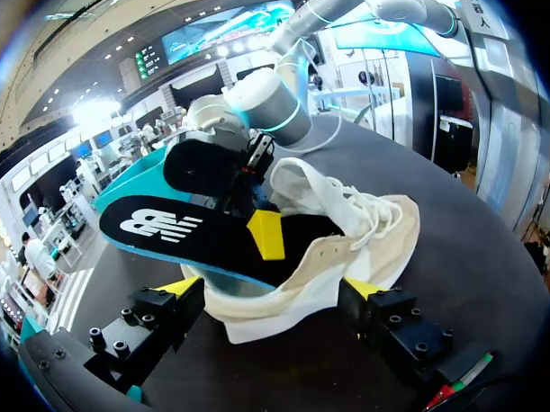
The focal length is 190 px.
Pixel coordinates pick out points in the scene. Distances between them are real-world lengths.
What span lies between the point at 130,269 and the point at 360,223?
44.3 centimetres

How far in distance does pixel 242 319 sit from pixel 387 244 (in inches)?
6.13

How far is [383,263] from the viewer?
6.24 inches

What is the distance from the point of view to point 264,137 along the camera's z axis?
17.9 cm

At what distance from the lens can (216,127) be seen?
0.241m

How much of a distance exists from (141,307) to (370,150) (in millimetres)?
561

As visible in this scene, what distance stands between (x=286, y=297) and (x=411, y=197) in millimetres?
296

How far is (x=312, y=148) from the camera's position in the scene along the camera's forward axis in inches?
21.86

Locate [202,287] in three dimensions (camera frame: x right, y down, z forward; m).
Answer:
(-0.046, 0.052, 0.108)

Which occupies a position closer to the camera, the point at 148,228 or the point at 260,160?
the point at 148,228

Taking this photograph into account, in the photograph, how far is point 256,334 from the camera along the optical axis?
16.6cm

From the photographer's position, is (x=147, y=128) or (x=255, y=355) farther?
(x=147, y=128)

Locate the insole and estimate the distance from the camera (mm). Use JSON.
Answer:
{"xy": [166, 230], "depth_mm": 119}

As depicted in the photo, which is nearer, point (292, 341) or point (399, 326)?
point (399, 326)

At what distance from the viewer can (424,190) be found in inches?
11.40

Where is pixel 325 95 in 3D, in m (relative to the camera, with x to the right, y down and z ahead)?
(0.557, -1.214, 1.796)

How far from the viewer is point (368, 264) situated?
0.156 meters

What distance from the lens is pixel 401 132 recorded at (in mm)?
1587
